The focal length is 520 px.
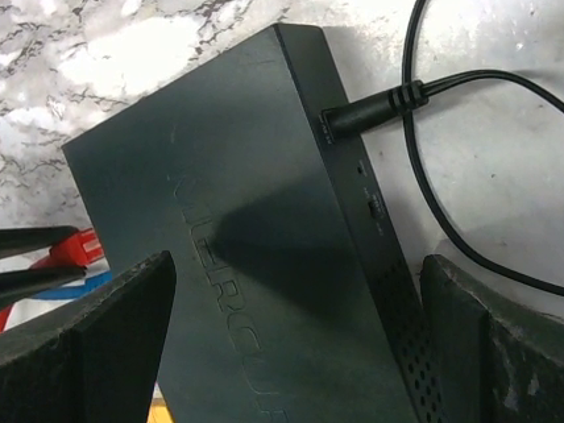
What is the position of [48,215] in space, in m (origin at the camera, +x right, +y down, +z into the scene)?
(-0.109, 0.002, 0.248)

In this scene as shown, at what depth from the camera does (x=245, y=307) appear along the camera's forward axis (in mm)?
159

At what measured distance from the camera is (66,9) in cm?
20.4

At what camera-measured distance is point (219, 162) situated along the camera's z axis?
0.150 metres

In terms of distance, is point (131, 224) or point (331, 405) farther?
point (131, 224)

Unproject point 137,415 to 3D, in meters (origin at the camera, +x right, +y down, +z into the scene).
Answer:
(-0.033, 0.047, 0.122)

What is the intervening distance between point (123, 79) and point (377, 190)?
0.109 meters

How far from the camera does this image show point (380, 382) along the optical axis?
140 millimetres

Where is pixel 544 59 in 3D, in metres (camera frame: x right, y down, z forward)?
(0.063, -0.037, 0.119)

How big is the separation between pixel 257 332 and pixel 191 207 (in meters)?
0.043

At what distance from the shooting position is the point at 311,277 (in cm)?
14.3

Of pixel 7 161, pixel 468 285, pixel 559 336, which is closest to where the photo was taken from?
pixel 559 336

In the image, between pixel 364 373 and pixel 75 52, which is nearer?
pixel 364 373

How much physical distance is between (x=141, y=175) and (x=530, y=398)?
13.2cm

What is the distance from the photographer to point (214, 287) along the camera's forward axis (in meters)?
0.165

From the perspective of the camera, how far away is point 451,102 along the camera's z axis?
0.134m

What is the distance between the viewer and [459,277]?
11.7 cm

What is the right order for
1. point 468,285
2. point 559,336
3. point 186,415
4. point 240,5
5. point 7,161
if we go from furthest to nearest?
1. point 7,161
2. point 186,415
3. point 240,5
4. point 468,285
5. point 559,336

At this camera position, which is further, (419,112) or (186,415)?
(186,415)

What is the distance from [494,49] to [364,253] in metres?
0.061

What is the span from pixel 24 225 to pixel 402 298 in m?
0.198

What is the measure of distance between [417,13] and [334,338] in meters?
0.091

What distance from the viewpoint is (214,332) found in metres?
0.170
